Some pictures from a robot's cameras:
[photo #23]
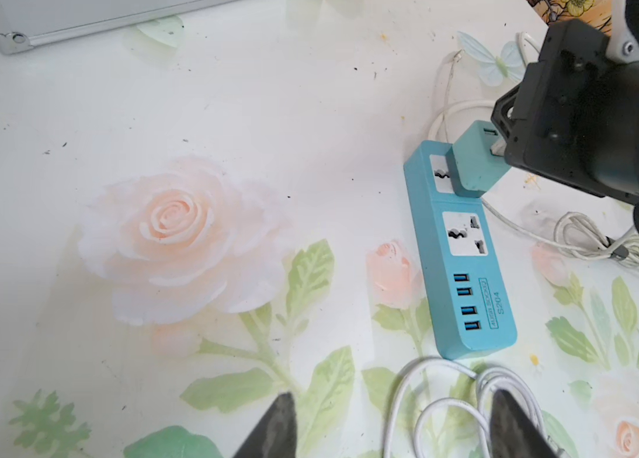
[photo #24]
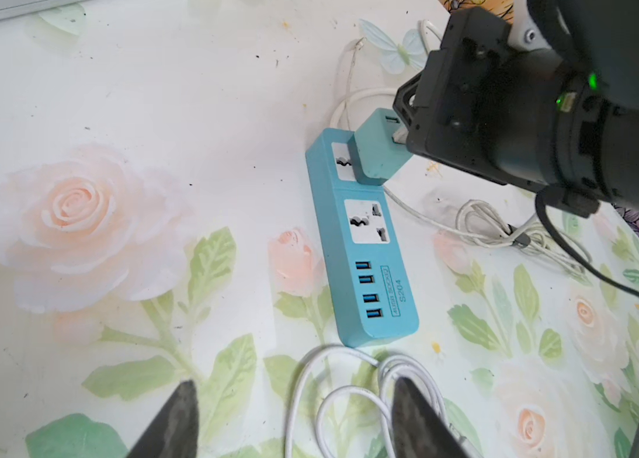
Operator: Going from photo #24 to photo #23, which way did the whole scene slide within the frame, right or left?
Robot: right
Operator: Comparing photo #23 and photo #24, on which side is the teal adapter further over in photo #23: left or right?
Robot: right
